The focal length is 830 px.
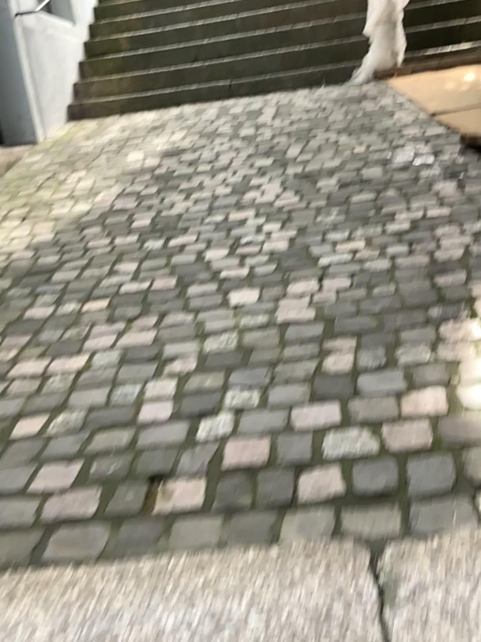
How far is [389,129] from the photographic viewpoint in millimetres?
3919

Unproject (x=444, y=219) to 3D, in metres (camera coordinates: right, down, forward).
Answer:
(0.66, -0.33, 2.64)

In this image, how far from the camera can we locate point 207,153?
167 inches

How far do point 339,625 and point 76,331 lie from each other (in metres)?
1.38

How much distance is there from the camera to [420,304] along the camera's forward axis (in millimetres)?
2080

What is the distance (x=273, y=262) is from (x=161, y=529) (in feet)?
4.28

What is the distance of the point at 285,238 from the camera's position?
2.75 m

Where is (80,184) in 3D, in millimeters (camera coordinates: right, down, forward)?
(-782, -667, 4068)

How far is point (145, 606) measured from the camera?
3.99 ft

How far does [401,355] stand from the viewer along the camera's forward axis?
6.00 ft

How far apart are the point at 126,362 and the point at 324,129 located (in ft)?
8.16

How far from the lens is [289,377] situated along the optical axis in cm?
181

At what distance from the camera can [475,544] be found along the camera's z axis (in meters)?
1.20

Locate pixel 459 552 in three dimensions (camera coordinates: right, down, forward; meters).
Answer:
(0.31, 0.33, 1.18)

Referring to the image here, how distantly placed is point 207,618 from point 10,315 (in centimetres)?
153

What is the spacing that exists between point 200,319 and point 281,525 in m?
0.96

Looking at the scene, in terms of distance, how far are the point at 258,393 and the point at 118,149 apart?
325cm

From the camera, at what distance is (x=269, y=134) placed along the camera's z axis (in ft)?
14.3
